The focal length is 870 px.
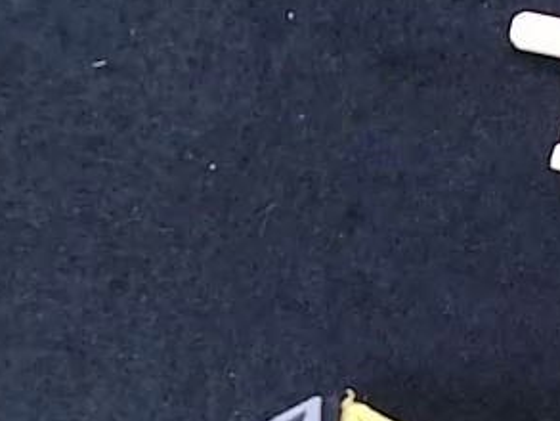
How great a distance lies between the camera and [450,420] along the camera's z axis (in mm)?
128

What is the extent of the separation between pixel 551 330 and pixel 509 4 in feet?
0.171

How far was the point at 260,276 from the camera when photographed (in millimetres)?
135

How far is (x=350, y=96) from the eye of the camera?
139 millimetres

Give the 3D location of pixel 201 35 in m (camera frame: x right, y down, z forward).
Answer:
(-0.012, -0.027, 0.143)

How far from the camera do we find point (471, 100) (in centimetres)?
13.7

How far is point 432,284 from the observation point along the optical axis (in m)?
0.132

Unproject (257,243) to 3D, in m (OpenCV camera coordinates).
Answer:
(-0.004, 0.005, 0.136)

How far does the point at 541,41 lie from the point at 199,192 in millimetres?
59

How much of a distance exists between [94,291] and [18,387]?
0.060 feet

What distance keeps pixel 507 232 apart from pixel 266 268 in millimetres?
38

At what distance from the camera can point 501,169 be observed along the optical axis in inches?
5.29

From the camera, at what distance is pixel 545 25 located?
136 millimetres

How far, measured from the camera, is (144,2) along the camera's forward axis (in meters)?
0.144

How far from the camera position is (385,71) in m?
0.139

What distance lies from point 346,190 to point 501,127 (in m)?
0.026

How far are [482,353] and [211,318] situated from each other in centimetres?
4.2

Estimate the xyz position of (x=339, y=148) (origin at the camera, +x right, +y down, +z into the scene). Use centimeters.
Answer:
(0.9, -1.0, 13.7)
